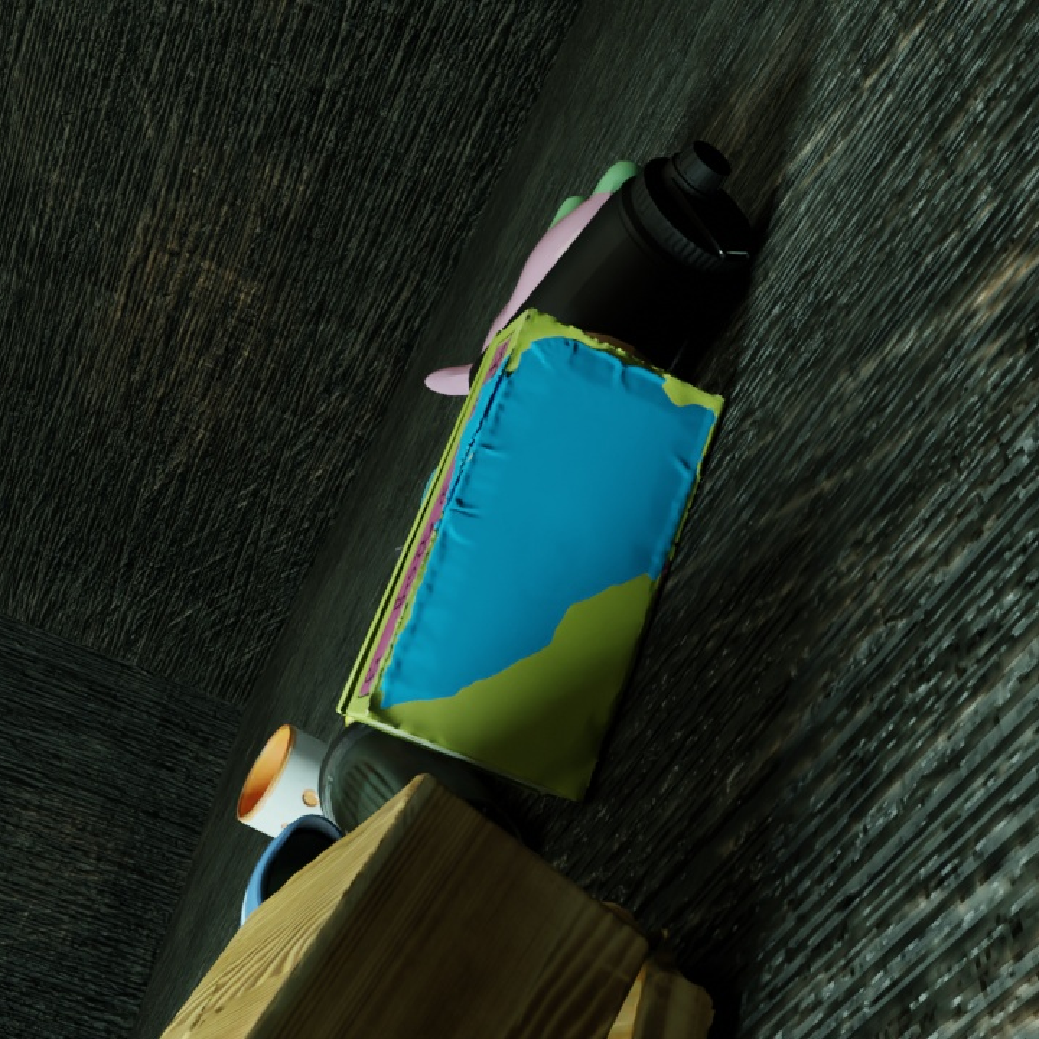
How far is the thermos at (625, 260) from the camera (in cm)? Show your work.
Edges: (712, 145), (587, 333)
Real span across the view: about 13.2 cm
Span in the image = sqrt((712 - 587)^2 + (333 - 145)^2) = 226 px
Focal length: about 1320 px
Distance = focal length * real span / span in the image = 1320 * 13.2 / 226 = 77.1 cm
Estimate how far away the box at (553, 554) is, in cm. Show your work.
Edges: (612, 343), (460, 760)
Real span across the view: about 22.4 cm
Span in the image = sqrt((612 - 460)^2 + (760 - 343)^2) = 444 px
Distance = focal length * real span / span in the image = 1320 * 22.4 / 444 = 66.6 cm
